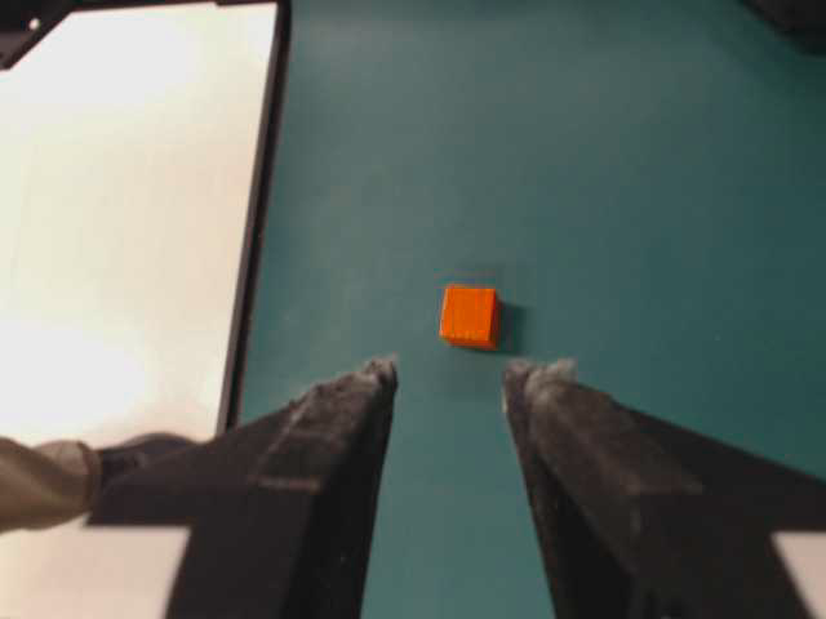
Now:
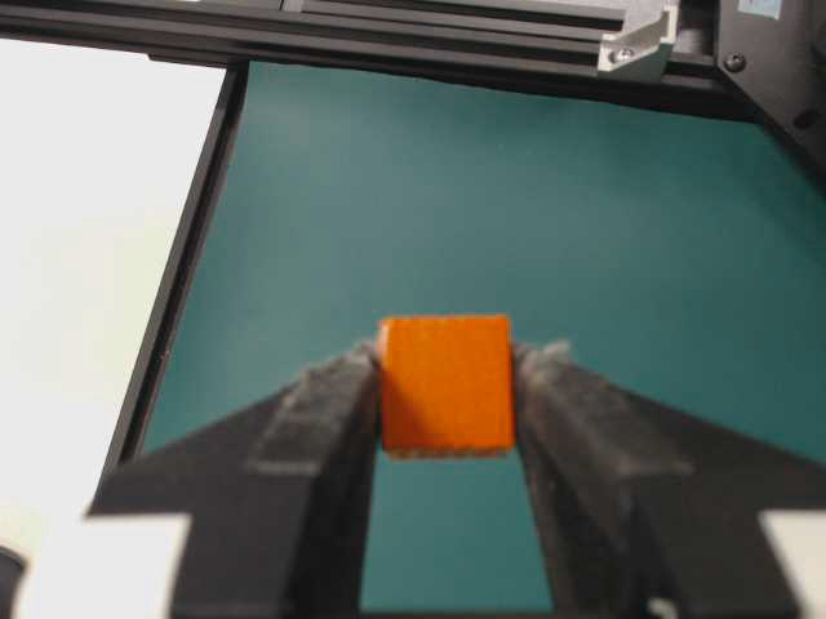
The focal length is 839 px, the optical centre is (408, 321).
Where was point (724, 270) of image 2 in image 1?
[681, 44]
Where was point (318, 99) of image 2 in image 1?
out of view
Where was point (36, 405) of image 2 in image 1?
[170, 233]
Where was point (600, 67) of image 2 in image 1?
out of view
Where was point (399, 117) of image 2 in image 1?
out of view
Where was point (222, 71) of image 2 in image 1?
out of view
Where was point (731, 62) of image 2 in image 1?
out of view
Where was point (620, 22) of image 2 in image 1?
out of view
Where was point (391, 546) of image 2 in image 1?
[434, 296]
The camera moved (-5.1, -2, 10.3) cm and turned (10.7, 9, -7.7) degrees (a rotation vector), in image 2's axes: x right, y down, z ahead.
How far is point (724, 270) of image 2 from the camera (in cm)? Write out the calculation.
In image 1: (681, 44)
Lens distortion: small
Corrected for the turn = (681, 44) rotated by (-10.7, -9, 7.7) degrees = (555, 244)
Disparity in x = 555 - 724 = -169 px
Pixels from centre = 555 - 408 = 147 px
Depth = (focal length · move right - pixels from centre · move ahead) / disparity = (839 · (-5.1) - 147 · 10.3) / (-169) = (-4278.9 - 1514.1) / (-169) = -5793 / (-169) = 34.3 cm
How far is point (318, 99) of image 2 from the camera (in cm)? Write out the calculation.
In image 1: out of view, so can't triangulate
Depth by eye ≈ 38.5 cm
